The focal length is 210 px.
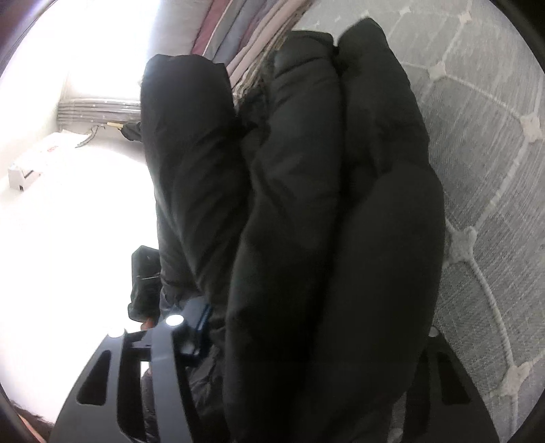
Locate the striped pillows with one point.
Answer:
[238, 37]

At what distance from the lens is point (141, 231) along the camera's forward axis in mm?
1310

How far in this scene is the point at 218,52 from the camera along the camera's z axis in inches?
20.06

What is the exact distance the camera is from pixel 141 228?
1324 millimetres

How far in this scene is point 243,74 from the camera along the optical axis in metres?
0.584
